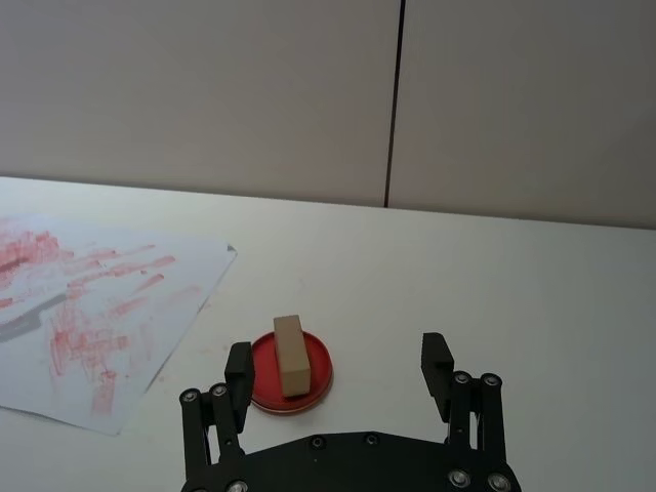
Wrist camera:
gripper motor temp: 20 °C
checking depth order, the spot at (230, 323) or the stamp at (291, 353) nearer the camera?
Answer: stamp at (291, 353)
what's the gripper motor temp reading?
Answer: The gripper motor temp reads 20 °C.
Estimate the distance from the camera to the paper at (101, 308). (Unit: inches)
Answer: 13.7
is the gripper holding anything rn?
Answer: No, the jaws are open with nothing gripped between them.
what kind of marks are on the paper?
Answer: It has reddish smudges and streaks, plus a grey patch near the left edge.
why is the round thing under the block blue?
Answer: It isn't blue, it's red.
